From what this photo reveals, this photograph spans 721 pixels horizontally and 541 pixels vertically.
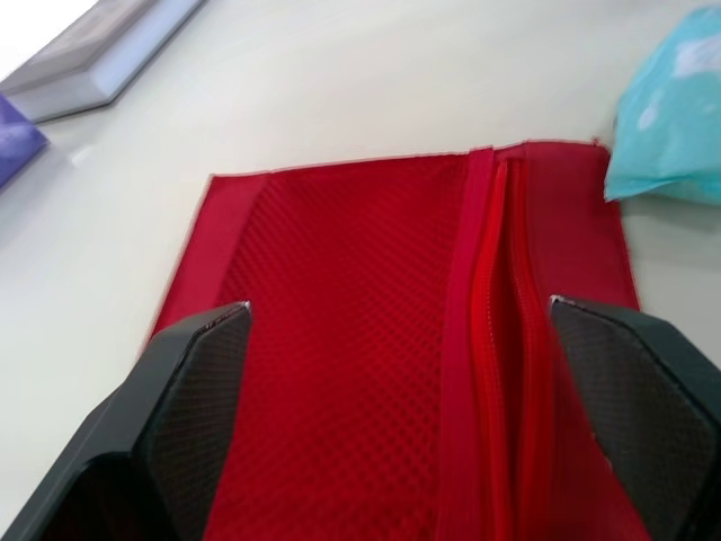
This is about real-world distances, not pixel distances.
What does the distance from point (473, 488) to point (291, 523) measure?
0.047 m

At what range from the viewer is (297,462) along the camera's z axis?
12.1 centimetres

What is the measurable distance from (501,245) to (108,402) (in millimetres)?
116

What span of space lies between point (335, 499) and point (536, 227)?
0.102 meters

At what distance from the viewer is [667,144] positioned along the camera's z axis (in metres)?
0.130

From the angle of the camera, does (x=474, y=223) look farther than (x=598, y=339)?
Yes

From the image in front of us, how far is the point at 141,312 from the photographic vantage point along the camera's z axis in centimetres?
19.1

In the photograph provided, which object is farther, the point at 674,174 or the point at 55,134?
the point at 55,134

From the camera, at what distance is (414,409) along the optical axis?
12.2cm

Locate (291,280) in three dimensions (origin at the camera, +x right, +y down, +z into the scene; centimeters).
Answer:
(-2.8, 0.2, 16.9)

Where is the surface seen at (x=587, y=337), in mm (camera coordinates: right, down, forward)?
(44, 12, 85)

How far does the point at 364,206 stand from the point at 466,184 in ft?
0.140

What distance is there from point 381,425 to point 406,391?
1.2cm

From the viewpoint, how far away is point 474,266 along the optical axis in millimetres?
139

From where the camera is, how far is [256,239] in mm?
186

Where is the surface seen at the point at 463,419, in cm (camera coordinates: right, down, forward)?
(2.6, 3.7, 11.2)

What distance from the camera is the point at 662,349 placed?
67 millimetres

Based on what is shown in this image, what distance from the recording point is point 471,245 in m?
0.146

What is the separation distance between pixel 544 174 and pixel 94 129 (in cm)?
37.5

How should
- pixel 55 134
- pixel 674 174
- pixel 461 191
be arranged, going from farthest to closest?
pixel 55 134
pixel 461 191
pixel 674 174

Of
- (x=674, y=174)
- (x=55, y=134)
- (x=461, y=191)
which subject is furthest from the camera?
(x=55, y=134)

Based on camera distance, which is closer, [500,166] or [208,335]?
[208,335]

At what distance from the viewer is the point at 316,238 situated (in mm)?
179
